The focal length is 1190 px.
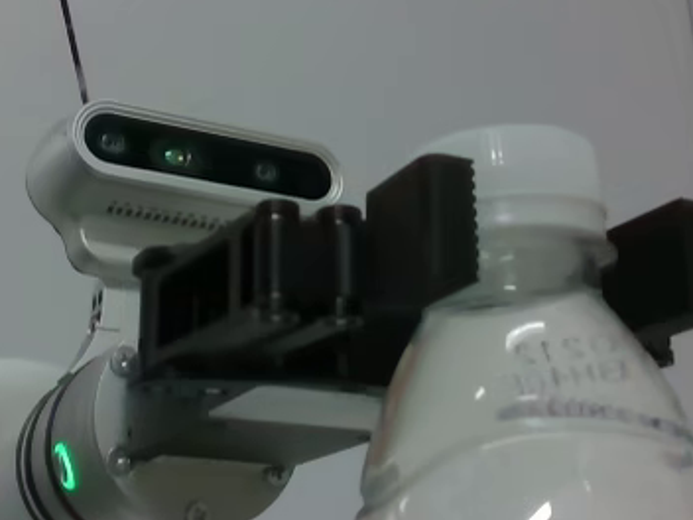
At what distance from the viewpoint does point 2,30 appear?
28.19 inches

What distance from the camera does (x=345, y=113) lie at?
0.771 m

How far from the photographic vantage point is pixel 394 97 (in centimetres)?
77.8

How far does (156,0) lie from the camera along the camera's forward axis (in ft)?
2.416

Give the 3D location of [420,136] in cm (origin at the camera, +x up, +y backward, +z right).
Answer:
(8.1, -78.4, 4.8)

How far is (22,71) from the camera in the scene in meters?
0.721

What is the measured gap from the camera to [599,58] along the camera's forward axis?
0.808m

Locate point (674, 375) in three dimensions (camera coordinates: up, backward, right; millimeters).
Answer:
(-79, -844, 224)

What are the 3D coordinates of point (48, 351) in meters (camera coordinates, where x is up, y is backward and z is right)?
(-0.058, -0.742, -0.188)

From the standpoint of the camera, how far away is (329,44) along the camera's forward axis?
2.507 feet

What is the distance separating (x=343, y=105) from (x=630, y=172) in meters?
0.203

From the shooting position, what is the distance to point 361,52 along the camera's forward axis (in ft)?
2.525

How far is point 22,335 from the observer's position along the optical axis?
0.737 metres
